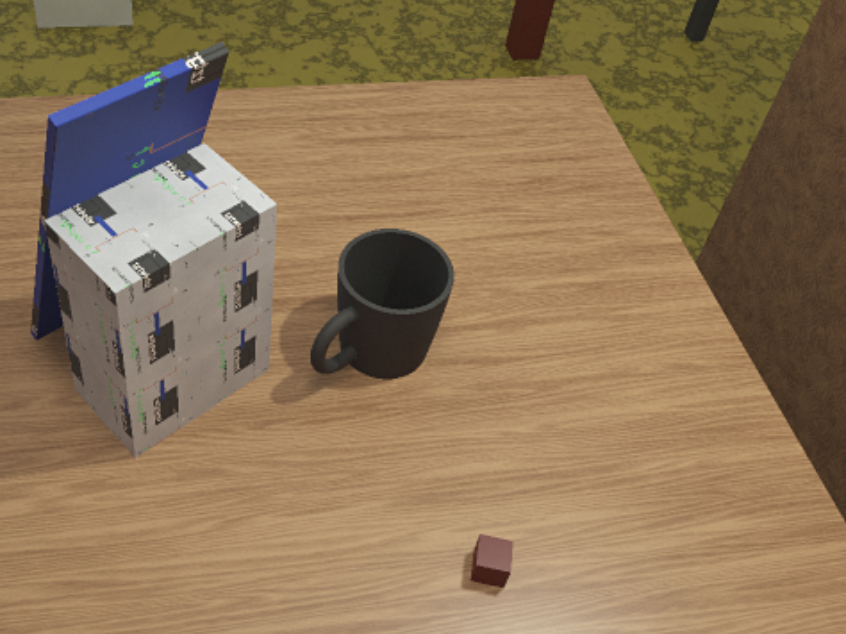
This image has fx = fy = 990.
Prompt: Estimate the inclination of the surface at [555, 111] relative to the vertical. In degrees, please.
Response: 90

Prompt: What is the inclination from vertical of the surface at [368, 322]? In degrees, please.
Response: 4

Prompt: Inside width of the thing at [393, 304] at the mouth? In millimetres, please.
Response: 68

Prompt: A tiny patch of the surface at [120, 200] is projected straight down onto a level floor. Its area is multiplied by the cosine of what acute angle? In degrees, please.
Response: 0

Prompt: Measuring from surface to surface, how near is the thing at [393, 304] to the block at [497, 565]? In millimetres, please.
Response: 128

